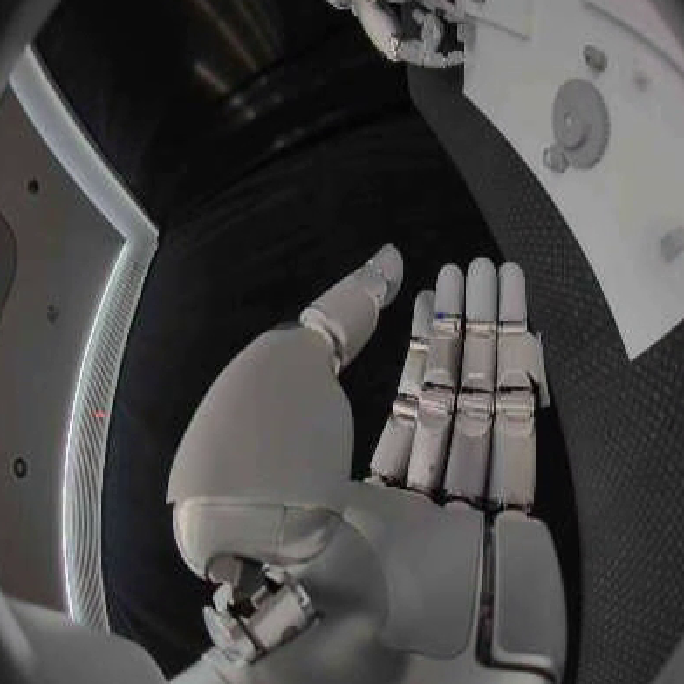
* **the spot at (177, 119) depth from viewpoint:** 0.869 m
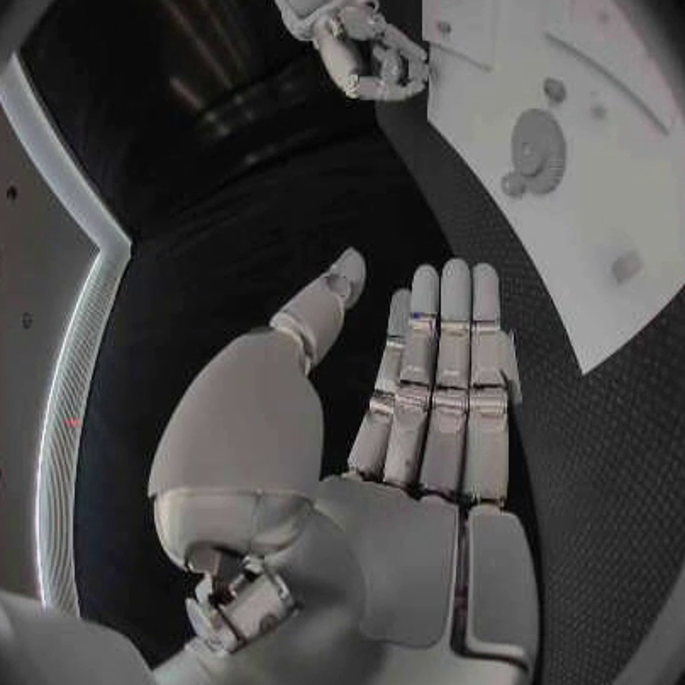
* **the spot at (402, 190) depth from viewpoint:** 0.938 m
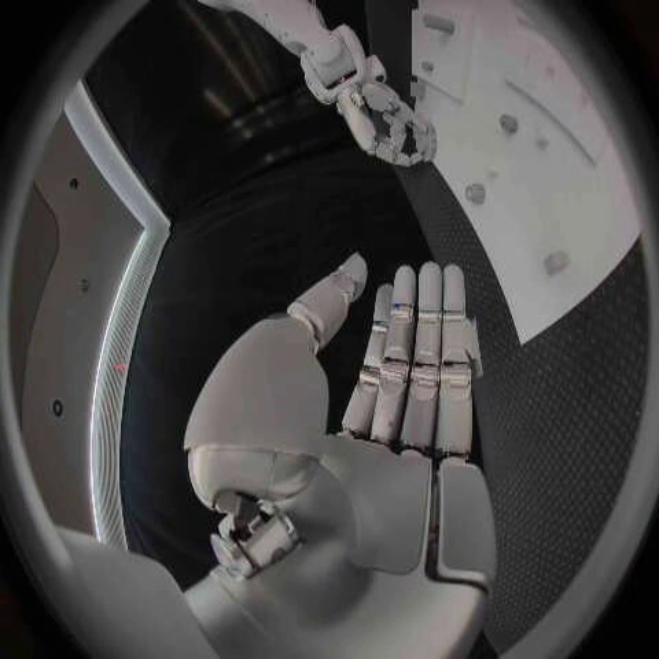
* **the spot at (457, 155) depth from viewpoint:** 0.202 m
